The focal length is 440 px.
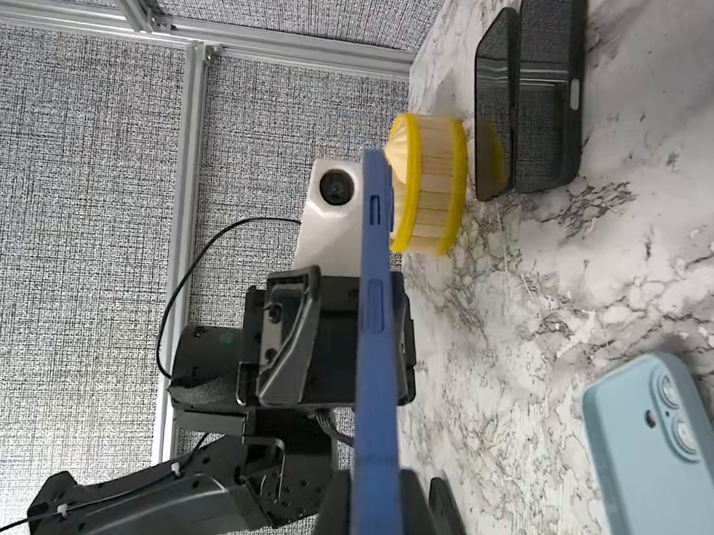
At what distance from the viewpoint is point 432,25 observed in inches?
24.66

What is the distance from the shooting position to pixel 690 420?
0.575 ft

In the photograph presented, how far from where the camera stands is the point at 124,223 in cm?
77.4

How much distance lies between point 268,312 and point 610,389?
0.627 ft

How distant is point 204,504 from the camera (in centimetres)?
34.3

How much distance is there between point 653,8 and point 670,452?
20.4cm

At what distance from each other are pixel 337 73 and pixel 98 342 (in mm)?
615

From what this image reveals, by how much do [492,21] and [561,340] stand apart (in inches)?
10.89

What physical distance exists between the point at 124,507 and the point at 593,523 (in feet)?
1.095

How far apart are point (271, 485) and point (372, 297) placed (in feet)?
0.923

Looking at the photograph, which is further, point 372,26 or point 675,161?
point 372,26

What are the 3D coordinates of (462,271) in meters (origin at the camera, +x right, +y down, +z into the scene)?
(0.115, 0.002, 0.471)

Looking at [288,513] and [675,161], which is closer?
[675,161]

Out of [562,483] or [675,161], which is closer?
[675,161]

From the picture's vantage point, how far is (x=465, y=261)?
0.461 meters

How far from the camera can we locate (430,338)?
56.6 centimetres

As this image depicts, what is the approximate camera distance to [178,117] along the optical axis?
786 millimetres

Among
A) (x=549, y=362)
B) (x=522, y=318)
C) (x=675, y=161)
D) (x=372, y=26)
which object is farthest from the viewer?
(x=372, y=26)

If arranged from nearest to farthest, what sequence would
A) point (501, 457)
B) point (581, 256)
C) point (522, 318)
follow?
point (581, 256) → point (522, 318) → point (501, 457)

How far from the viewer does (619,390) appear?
8.93 inches

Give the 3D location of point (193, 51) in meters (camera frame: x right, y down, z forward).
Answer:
(-0.287, -0.361, 0.774)

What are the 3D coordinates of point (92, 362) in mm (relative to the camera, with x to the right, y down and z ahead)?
(-441, 147, 764)

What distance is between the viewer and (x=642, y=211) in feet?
0.707
